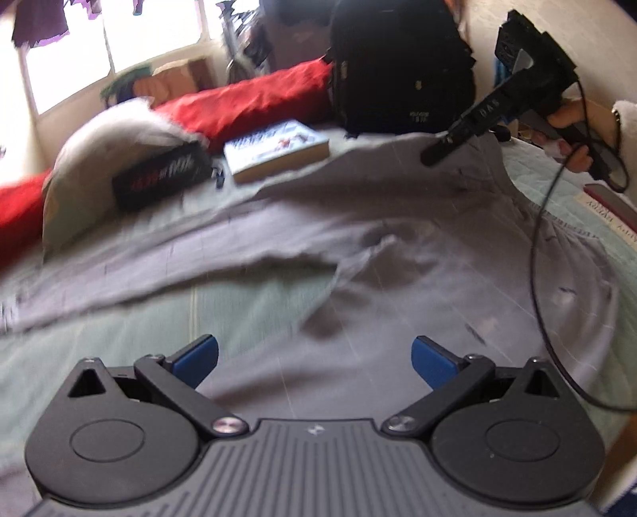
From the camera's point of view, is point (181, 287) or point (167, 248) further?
point (167, 248)

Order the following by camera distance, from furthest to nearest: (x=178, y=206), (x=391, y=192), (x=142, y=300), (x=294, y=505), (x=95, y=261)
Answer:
(x=178, y=206)
(x=95, y=261)
(x=391, y=192)
(x=142, y=300)
(x=294, y=505)

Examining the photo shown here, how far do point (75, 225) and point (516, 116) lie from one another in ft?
2.43

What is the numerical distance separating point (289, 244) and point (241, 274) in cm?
5.6

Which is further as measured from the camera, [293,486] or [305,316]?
[305,316]

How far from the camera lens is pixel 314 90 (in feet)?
2.31

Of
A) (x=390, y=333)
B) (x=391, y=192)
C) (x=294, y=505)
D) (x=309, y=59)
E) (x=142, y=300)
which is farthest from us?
(x=309, y=59)

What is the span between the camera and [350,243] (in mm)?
275

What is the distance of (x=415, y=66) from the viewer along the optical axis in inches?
19.96

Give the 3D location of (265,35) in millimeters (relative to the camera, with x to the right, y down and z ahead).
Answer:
(-276, -1306, 1264)

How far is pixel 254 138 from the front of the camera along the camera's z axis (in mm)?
633

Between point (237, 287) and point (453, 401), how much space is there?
0.23 metres

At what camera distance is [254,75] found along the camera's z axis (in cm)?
160.3

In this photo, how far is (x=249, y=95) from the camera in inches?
30.04

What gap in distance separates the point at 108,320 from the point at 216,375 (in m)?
0.17

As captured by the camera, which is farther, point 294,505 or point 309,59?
point 309,59

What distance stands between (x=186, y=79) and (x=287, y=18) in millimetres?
688

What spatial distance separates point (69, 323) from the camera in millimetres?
265

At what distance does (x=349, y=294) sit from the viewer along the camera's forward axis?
23.0 cm

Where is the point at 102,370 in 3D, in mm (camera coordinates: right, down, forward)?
(-70, 33, 75)

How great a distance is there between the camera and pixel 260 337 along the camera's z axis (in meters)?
0.22

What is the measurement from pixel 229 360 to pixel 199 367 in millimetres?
96

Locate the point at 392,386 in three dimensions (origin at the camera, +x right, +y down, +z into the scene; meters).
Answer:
(0.048, 0.073, 0.170)
